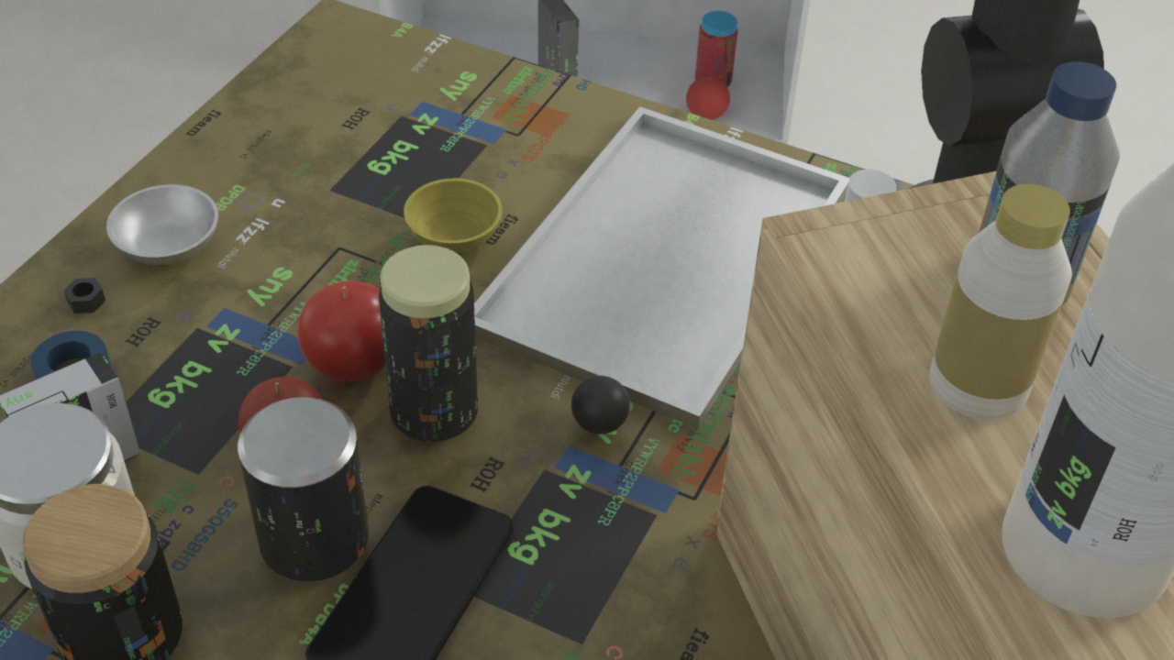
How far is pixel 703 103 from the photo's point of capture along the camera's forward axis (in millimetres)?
2662

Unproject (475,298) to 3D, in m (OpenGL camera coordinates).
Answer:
(-0.089, 0.025, -1.185)

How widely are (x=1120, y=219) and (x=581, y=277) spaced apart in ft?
2.22

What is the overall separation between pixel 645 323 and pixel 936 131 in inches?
10.48

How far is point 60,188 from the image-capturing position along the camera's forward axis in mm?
2546

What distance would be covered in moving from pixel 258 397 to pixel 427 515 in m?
0.14

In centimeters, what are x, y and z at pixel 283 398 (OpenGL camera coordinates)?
(-21.0, -4.7, -103.0)

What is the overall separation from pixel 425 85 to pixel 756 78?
1.52 m

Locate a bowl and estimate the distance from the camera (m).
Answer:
[453, 214], 1.247 m

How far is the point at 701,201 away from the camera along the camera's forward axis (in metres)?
1.27

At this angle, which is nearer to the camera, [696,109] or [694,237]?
[694,237]

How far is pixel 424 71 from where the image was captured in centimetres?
139.5

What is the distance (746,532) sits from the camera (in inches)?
38.01

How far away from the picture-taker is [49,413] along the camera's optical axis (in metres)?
0.96

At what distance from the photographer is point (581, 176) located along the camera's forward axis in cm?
127.2

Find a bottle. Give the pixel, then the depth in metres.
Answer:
(1003,306), 0.680 metres

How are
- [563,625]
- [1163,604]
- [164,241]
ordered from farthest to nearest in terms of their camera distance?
1. [164,241]
2. [563,625]
3. [1163,604]

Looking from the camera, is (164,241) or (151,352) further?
(164,241)

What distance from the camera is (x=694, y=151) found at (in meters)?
1.32
